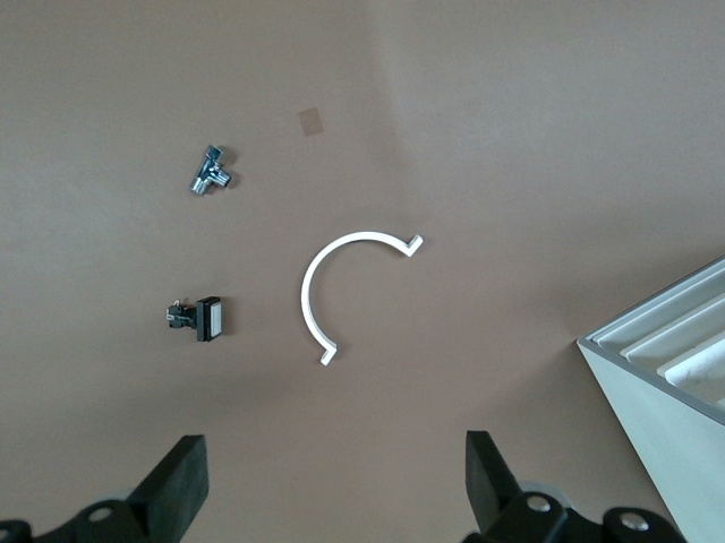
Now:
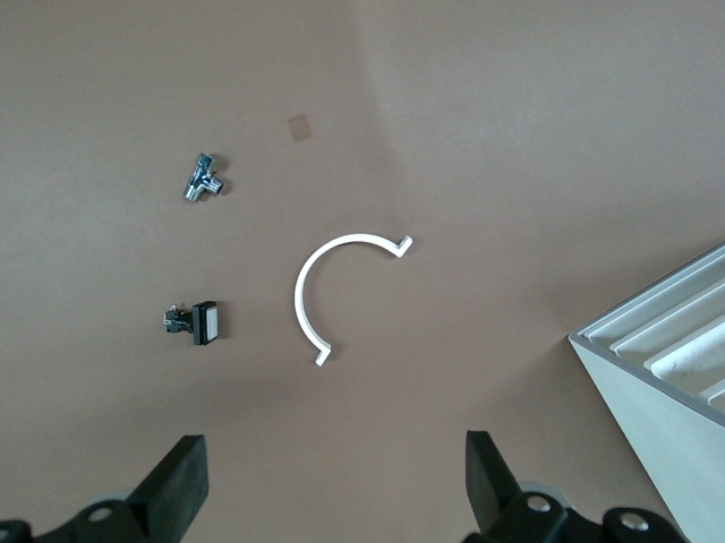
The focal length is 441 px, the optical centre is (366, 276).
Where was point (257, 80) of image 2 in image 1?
[269, 72]
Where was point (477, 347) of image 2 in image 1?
[485, 350]
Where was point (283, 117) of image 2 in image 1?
[294, 110]
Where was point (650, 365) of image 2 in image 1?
[664, 372]
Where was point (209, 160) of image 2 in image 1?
[217, 152]
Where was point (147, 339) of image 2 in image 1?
[149, 334]
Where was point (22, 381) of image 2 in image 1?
[18, 375]
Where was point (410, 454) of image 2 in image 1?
[414, 456]
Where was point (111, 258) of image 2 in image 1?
[114, 250]
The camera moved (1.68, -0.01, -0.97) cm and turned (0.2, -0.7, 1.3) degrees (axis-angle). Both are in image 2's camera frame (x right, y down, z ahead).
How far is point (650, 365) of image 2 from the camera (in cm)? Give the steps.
In image 1: (664, 372)
Lens distortion: small
With the camera's turn undone = (664, 372) rotated by (-0.2, 0.7, -1.3) degrees = (674, 368)
Parallax in x = 674 - 650 = 24 px
Pixels from centre = 674 - 366 = 308 px
Depth = (focal length · move right - pixels from centre · move ahead) / parallax = (441 · 1.68 - 308 · (-0.97)) / 24 = (740.88 - (-298.76)) / 24 = 1039.64 / 24 = 43.3 cm
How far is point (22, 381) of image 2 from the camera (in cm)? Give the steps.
In image 1: (18, 375)
Lens distortion: small
With the camera's turn undone = (18, 375) rotated by (-0.2, 0.7, -1.3) degrees = (29, 383)
Parallax in x = 29 - 22 = 7 px, too small to triangulate
Depth by eye ≈ 56.7 cm
